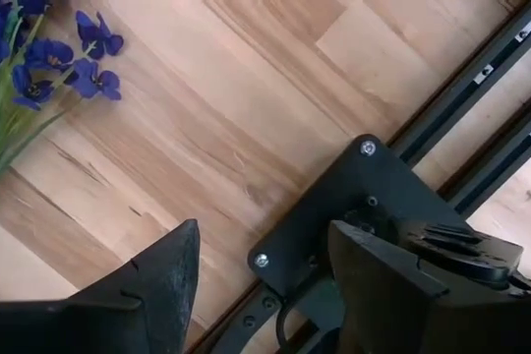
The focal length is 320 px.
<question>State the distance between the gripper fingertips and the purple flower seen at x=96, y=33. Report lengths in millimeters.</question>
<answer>202</answer>
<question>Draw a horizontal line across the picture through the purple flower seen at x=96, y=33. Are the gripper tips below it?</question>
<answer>yes</answer>
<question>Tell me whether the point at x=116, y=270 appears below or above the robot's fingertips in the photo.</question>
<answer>below</answer>
